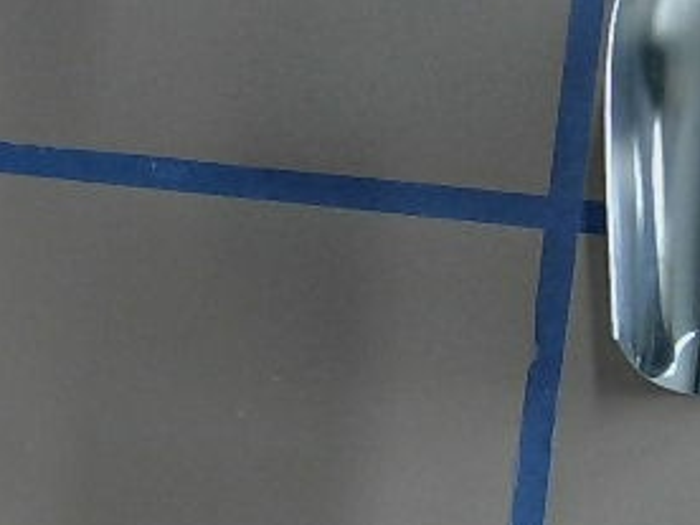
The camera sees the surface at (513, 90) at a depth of 14.2 inches.
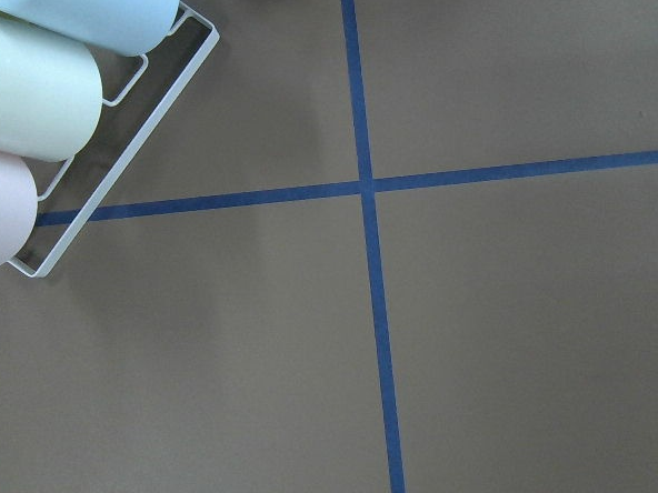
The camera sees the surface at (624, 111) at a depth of 14.5 inches.
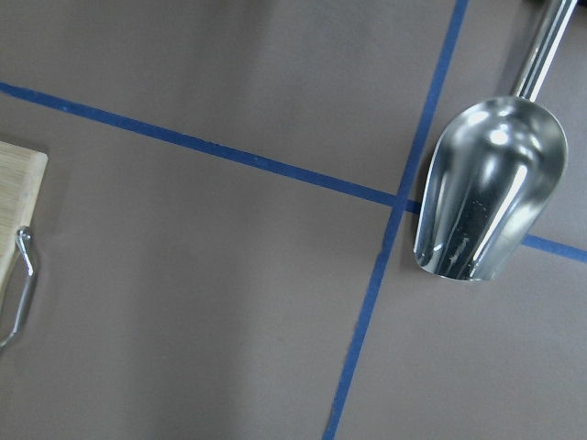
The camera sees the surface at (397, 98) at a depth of 13.9 inches.
